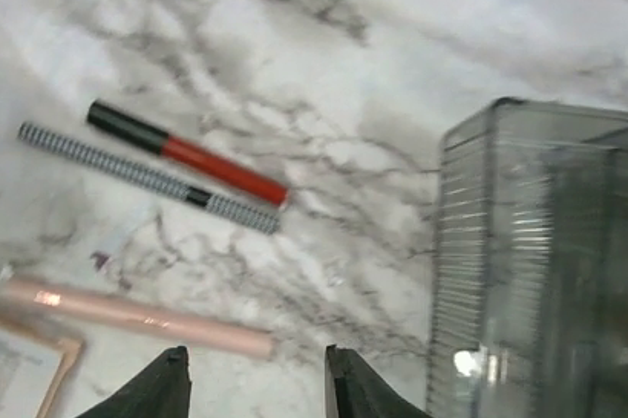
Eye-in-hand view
Input: Which way should the wrist camera pan, right or left, to bring the slim pale pink tube at pixel (x=83, y=303) to the middle of the image?
A: left
B: right
Output: A
Input: When packing items in order from the camera's right side to its left side, would the gripper be packed before the slim pale pink tube at pixel (x=83, y=303)?
A: no
B: yes
Output: B
Input: Do you disagree or agree: the gripper isn't to the right of the red gloss tube at pixel (x=106, y=118) in the wrist camera image.
A: disagree
B: agree
Output: A
